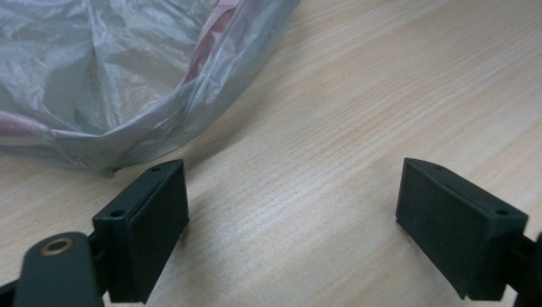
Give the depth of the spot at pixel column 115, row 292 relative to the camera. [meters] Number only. 0.064
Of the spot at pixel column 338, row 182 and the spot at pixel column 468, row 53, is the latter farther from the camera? yes
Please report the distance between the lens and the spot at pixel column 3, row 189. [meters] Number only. 0.116
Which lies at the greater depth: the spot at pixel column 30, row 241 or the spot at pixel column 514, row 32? spot at pixel column 514, row 32
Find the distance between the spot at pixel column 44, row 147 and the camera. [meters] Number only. 0.092
